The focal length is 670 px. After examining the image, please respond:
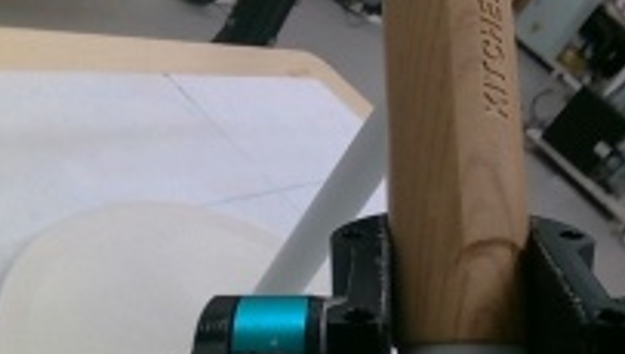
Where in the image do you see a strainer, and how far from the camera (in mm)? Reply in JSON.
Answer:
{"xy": [454, 109], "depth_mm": 107}

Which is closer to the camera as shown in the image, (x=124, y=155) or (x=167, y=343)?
(x=167, y=343)

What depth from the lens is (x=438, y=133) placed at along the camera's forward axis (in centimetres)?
10.6

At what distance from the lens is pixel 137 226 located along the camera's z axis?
0.36 m

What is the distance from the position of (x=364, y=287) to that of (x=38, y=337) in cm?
22.6

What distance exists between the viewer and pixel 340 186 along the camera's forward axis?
26.5 cm

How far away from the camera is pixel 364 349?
78 millimetres

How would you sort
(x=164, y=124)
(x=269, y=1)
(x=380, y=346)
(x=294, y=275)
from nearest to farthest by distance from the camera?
(x=380, y=346)
(x=294, y=275)
(x=164, y=124)
(x=269, y=1)

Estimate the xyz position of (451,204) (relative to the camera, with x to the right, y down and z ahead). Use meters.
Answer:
(0.021, 0.004, 0.098)

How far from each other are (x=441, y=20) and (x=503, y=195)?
0.04 m

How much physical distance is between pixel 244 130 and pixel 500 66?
415mm

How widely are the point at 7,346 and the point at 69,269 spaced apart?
0.05m

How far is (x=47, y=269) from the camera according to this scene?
305mm

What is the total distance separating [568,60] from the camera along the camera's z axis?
507.2 centimetres

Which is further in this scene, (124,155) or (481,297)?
(124,155)

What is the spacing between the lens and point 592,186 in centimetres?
302.8

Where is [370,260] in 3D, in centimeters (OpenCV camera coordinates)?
(0.8, 1.2, 9.5)

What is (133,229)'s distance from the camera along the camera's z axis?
353 mm
